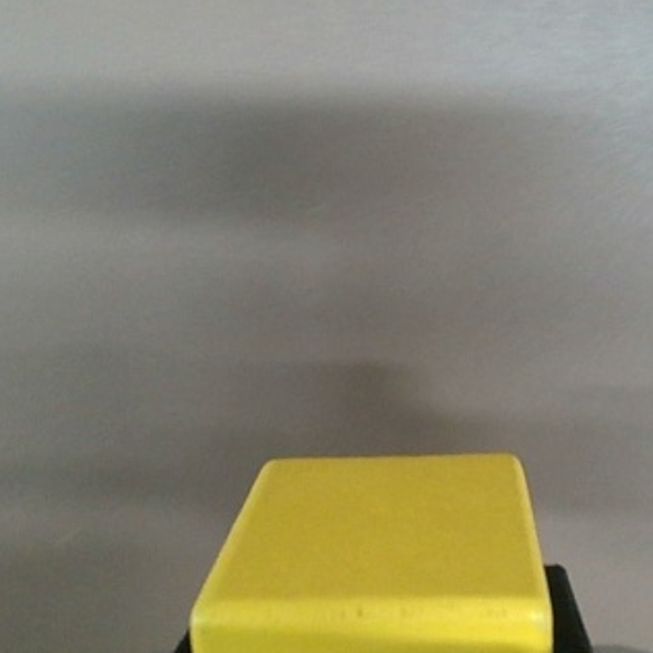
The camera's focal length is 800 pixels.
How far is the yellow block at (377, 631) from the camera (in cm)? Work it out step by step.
Physical size ~ 5.1 cm
Opposite edges: (191, 631), (550, 631)
Size in pixels = 550 - 191 = 359 px
Depth = focal length * physical size / size in pixels = 800 * 5.1 / 359 = 11.4 cm
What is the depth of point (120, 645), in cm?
26.7
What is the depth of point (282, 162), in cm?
22.5
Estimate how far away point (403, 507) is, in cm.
13.8
